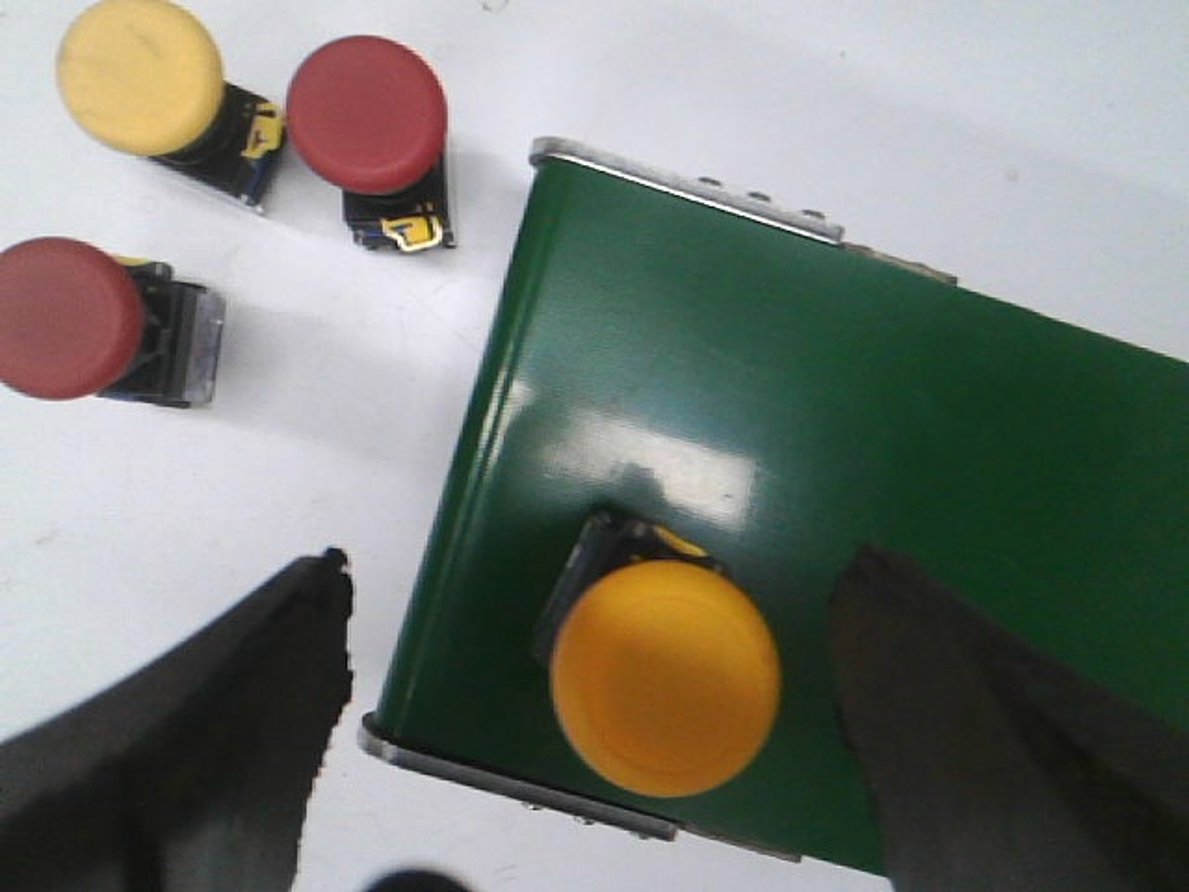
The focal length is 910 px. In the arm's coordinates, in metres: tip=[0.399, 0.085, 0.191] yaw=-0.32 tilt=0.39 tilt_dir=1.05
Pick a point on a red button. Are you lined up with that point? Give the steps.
Red button: pixel (71, 311)
Spot straight below the gripper: (545, 549)
Gap right in the picture ≈ -0.112 m
Gap up in the picture ≈ 0.054 m
Picture right, in the arm's axes = (cos(yaw), sin(yaw)) = (cos(-0.32), sin(-0.32)) = (0.949, -0.315)
Picture up, in the arm's axes = (-sin(yaw), cos(yaw)) = (0.315, 0.949)
Move = gap right × picture right + gap up × picture up = -0.112 × (0.949, -0.315) + 0.054 × (0.315, 0.949) = (-0.089, 0.087) m
New position = tip + move = (0.399, 0.085) + (-0.089, 0.087) = (0.310, 0.172) m
Length of the move = √((-0.089)² + 0.087²) = 0.124 m
Lined up (within 0.02 m)? 0.124 ≥ 0.02, so no
